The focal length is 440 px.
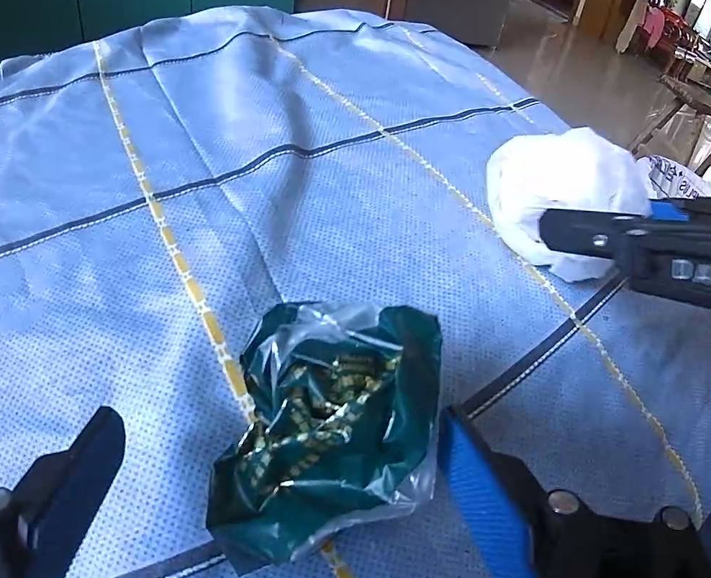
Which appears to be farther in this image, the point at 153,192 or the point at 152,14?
the point at 152,14

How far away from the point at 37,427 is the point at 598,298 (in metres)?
0.270

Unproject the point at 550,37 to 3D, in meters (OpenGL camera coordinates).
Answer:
(1.524, 1.816, -2.653)

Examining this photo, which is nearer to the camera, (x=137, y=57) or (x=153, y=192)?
(x=153, y=192)

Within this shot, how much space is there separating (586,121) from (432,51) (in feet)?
5.548

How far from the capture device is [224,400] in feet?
0.475

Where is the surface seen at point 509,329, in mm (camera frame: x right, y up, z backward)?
(71, -18, -193)

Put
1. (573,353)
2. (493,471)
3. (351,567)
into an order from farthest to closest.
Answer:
1. (573,353)
2. (351,567)
3. (493,471)

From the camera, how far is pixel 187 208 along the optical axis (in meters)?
0.202

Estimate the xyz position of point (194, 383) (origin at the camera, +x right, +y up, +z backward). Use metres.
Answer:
(-0.056, -0.034, -0.146)

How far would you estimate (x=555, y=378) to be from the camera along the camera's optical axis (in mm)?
181

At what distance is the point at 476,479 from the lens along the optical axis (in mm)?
90

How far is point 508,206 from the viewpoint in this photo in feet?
0.654

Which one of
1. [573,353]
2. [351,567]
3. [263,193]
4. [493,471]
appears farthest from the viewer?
[263,193]

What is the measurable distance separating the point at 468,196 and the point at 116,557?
9.52 inches

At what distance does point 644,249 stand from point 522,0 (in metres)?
4.767

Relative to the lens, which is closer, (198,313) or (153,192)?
(198,313)

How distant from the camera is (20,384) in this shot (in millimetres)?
129

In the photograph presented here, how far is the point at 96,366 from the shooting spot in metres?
0.142

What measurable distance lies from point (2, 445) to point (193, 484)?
74 mm

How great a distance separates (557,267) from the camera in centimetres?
21.4

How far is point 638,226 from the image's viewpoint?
5.02 inches

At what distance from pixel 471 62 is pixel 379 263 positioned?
0.318 meters
